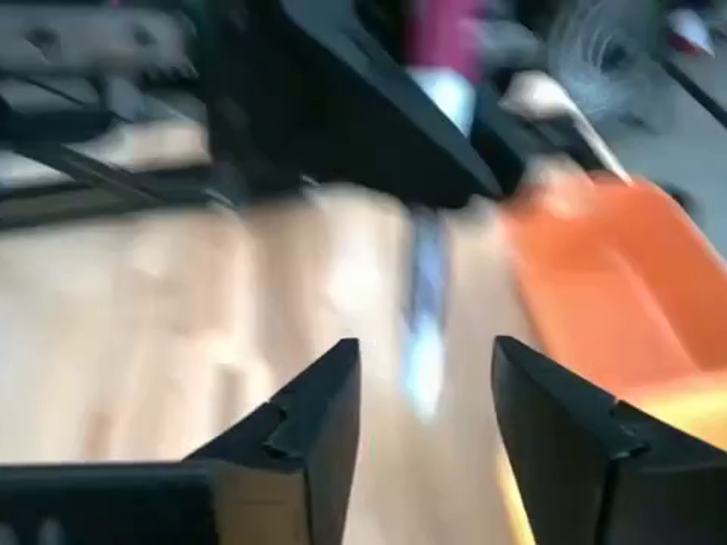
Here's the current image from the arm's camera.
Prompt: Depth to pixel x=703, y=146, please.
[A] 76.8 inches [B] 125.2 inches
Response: [A] 76.8 inches

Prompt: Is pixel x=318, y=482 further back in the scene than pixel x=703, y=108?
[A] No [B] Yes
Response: [A] No

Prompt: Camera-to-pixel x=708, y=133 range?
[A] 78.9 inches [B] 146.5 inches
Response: [A] 78.9 inches

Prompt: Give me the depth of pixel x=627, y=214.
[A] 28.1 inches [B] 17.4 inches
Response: [B] 17.4 inches

